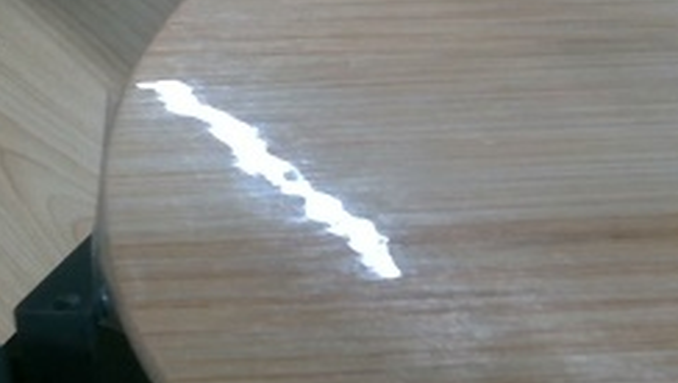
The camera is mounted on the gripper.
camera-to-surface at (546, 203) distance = 67 mm
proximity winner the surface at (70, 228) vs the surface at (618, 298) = The surface at (618, 298)
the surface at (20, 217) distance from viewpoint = 250 mm
